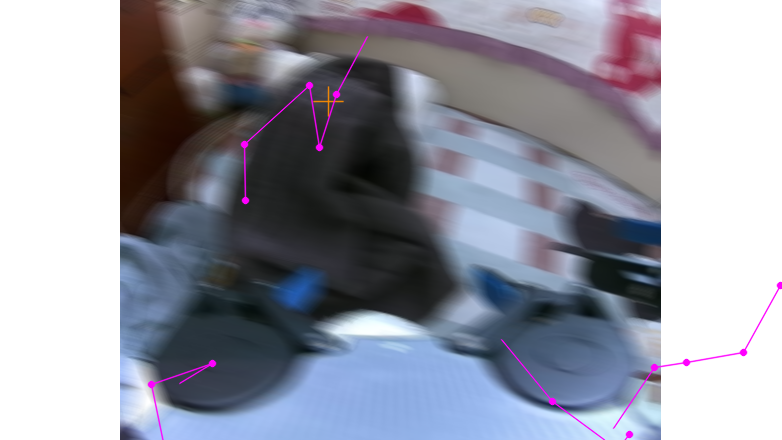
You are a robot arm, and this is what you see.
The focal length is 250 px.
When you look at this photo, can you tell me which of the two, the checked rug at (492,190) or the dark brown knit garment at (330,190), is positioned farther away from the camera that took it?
Farther: the checked rug
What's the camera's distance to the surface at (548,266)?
37.2cm.
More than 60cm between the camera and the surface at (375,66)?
No.
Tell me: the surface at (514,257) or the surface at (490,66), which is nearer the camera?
The surface at (514,257) is closer.
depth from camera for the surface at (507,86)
It's 48.7cm away.
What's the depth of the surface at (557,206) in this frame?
It's about 45.1cm away.
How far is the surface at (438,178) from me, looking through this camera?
Depth: 46.7cm.
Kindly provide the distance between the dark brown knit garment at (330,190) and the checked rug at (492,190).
Straight line: 33.3cm.
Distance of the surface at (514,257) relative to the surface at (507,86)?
Best guess: 38.3cm.
